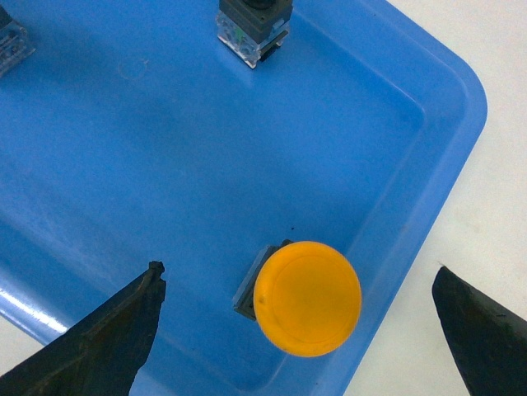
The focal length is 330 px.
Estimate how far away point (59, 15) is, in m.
0.19
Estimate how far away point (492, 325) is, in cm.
7.7
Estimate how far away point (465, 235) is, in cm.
21.1
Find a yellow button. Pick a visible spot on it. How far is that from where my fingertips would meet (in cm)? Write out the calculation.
Where the fingertips would meet: pixel (298, 281), depth: about 10.1 cm
Yellow button: pixel (305, 299), depth: about 10.7 cm
Forward = object depth - fingertip depth = 10.7 - 10.1 = 0.6 cm
Right of the fingertips: about 0.3 cm
Down from the fingertips: about 0.7 cm
Total distance = sqrt(forward^2 + right^2 + down^2) = sqrt(0.6^2 + 0.3^2 + 0.7^2) = 1.0 cm
